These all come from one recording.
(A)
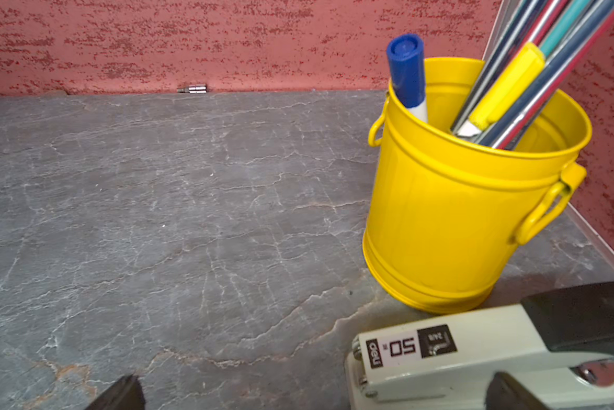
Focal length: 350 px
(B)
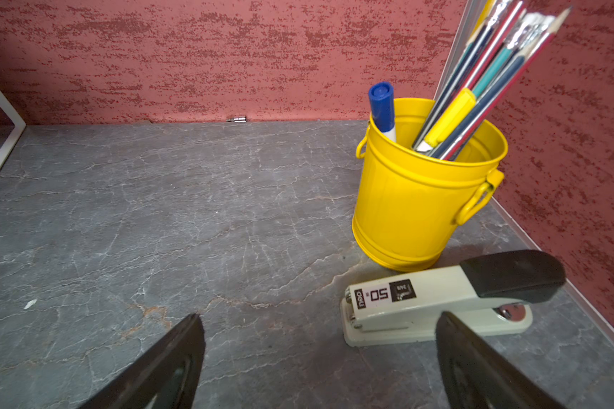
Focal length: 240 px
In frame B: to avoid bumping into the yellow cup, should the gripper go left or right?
left

